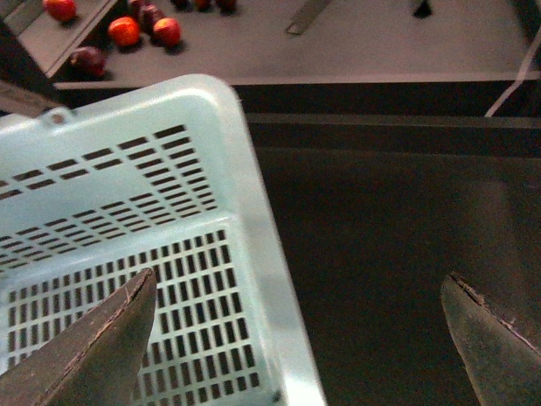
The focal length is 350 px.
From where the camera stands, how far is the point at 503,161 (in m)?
0.602

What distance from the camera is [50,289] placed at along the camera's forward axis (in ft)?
1.296

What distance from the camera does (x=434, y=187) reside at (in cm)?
59.1

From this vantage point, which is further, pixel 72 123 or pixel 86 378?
pixel 72 123

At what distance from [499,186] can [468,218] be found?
0.087 metres

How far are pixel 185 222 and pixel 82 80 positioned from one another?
0.793 meters

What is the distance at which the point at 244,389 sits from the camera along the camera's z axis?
1.144ft

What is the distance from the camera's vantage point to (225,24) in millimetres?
1024

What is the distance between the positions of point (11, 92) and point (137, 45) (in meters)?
0.945

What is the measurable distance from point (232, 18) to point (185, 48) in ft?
0.587

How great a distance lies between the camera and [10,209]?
0.301 metres

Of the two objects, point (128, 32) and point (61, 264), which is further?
point (128, 32)

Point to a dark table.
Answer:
[392, 254]

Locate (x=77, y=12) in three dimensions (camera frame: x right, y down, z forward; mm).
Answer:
(-708, -697, 1267)

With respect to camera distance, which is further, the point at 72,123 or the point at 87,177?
the point at 87,177

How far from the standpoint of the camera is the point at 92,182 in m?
0.298

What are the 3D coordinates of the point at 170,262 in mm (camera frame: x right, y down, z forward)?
(-114, 69, 397)

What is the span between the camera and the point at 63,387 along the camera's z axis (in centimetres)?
6.1
